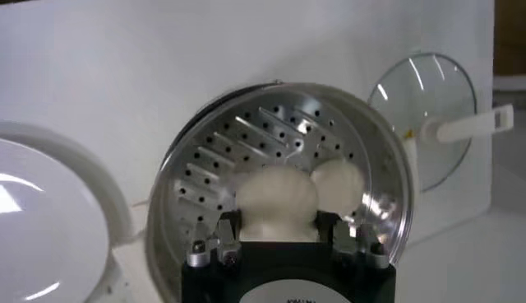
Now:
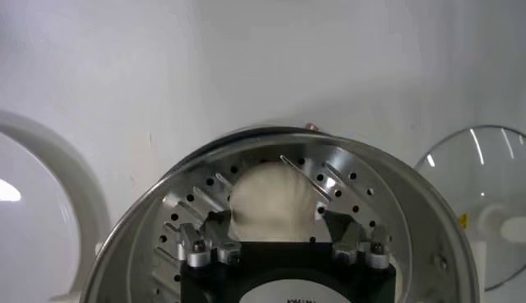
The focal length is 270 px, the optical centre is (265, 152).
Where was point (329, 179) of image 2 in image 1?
[299, 119]
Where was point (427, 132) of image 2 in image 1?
[374, 67]
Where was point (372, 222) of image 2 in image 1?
[337, 145]
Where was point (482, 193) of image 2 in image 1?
[426, 113]
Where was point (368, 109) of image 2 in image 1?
[323, 57]
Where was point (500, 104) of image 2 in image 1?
[429, 33]
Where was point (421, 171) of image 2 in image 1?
[373, 102]
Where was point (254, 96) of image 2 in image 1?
[224, 62]
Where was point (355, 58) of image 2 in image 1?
[305, 13]
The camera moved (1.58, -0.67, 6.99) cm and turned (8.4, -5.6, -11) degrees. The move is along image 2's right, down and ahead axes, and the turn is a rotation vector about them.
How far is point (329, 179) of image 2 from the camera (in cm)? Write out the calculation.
In image 1: (299, 119)
Lens distortion: small
Corrected for the turn = (299, 119) rotated by (-8.4, 5.6, 11) degrees = (328, 168)
Disparity in y = 168 − 179 = -11 px
Pixels from centre = 168 − 152 = 16 px
Depth = (focal length × move down − pixels from centre × move ahead) / disparity = (270 × (-0.67) − 16 × 6.99) / (-11) = (-180.9 − 111.84) / (-11) = -292.74 / (-11) = 26.6 cm
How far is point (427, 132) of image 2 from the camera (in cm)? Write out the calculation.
In image 1: (374, 67)
Lens distortion: small
Corrected for the turn = (374, 67) rotated by (-8.4, 5.6, 11) degrees = (413, 131)
Disparity in x = 413 − 427 = -14 px
Pixels from centre = 413 − 265 = 148 px
Depth = (focal length × move right − pixels from centre × move ahead) / disparity = (270 × 1.58 − 148 × 6.99) / (-14) = (426.6 − 1034.52) / (-14) = -607.92 / (-14) = 43.4 cm
